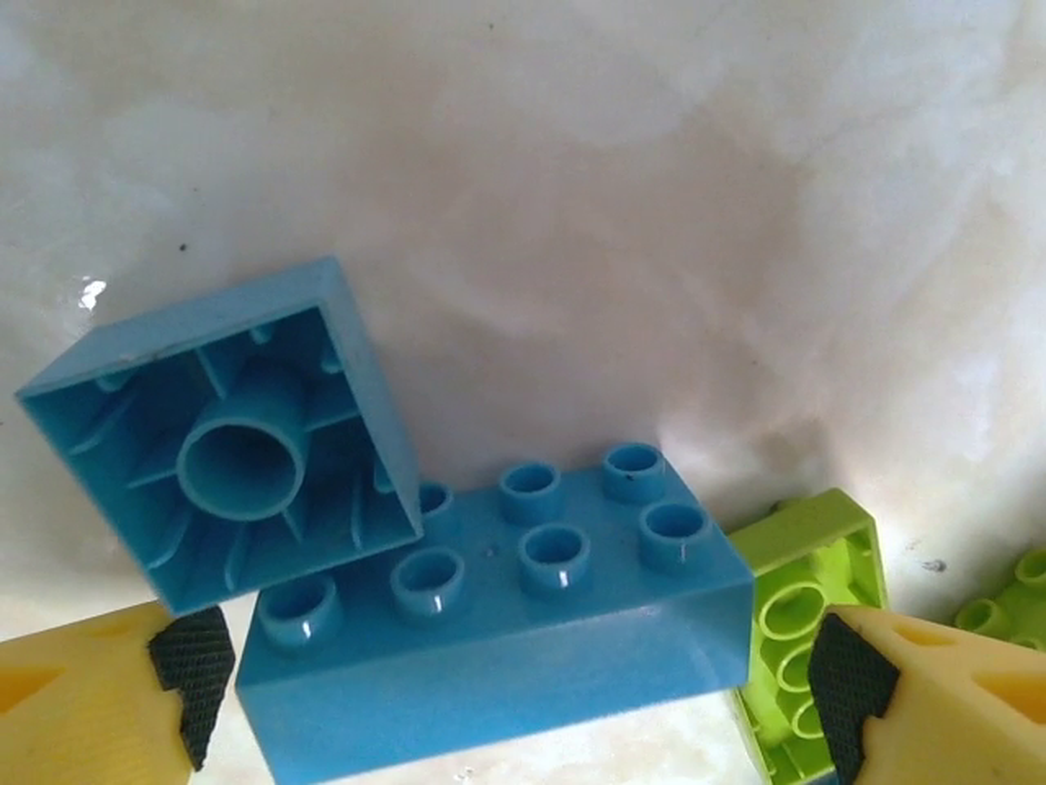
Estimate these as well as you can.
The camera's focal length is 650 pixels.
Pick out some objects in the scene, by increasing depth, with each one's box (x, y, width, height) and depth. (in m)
blue toy brick: [18, 258, 404, 355], 0.077 m
blue toy brick: [237, 445, 516, 340], 0.079 m
green toy brick: [731, 489, 155, 296], 0.110 m
green toy brick: [954, 548, 92, 105], 0.128 m

